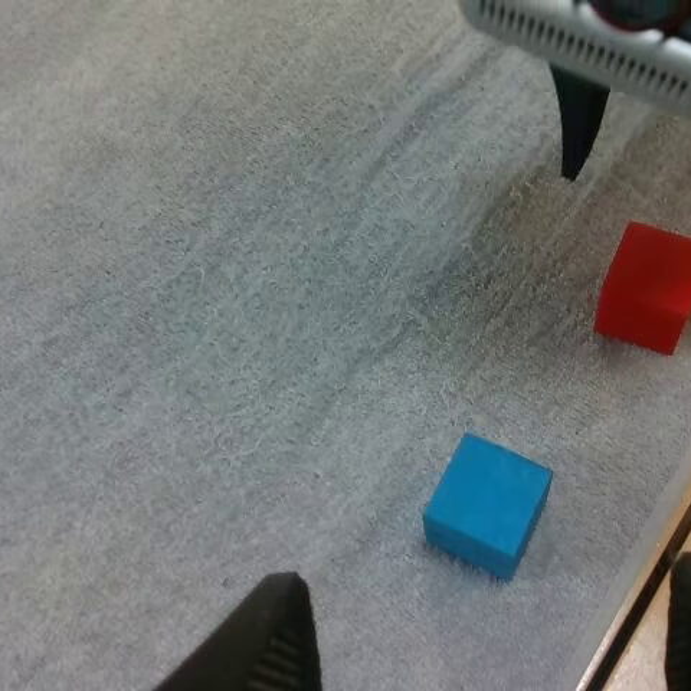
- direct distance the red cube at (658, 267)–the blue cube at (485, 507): 136mm.
